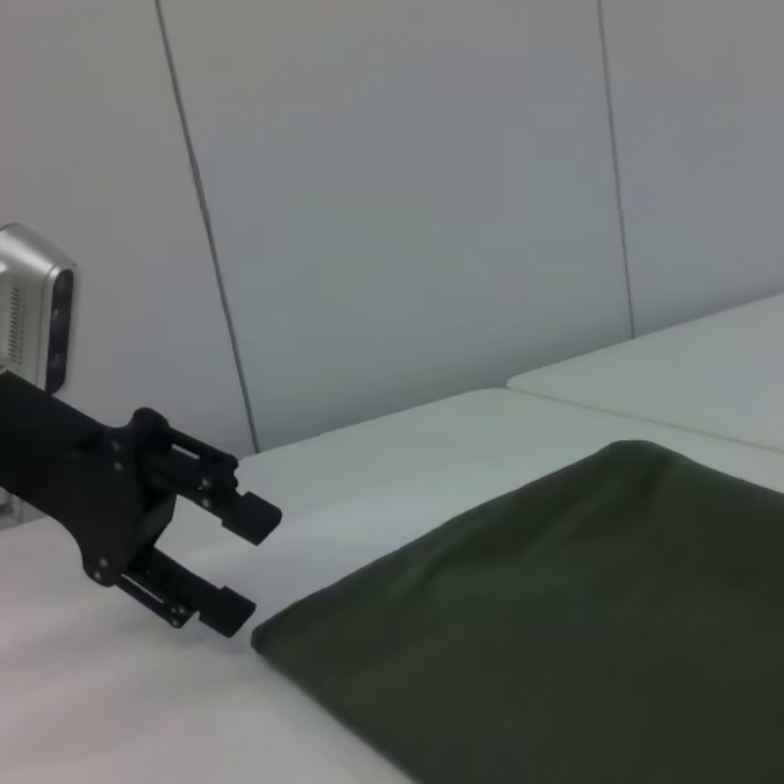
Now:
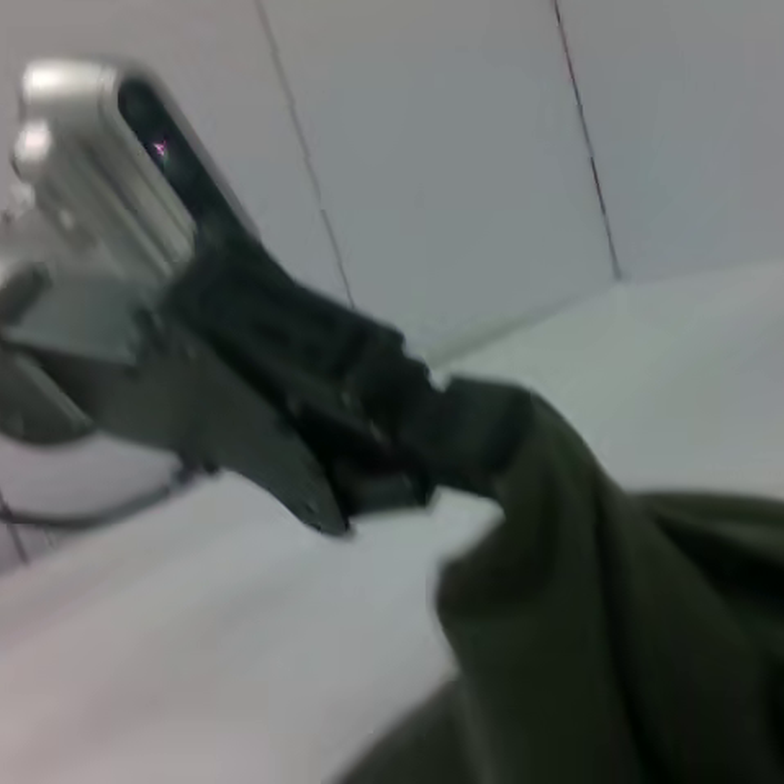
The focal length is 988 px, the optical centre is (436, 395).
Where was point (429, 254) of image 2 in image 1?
[712, 175]
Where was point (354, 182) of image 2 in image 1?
[646, 81]
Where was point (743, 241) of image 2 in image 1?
out of view
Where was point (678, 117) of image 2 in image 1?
out of view
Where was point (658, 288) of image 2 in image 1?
out of view
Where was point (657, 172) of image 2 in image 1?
out of view
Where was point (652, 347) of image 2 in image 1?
out of view
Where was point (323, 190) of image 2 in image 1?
[611, 86]
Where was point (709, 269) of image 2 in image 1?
out of view
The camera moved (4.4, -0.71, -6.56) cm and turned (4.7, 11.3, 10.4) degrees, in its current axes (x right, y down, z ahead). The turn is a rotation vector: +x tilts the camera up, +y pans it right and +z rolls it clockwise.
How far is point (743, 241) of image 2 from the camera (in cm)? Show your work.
Same point in image 1: out of view, so can't triangulate
Depth by eye ≈ 115.4 cm
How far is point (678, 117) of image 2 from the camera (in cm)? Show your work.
Same point in image 1: out of view, so can't triangulate
Depth by eye ≈ 113.9 cm
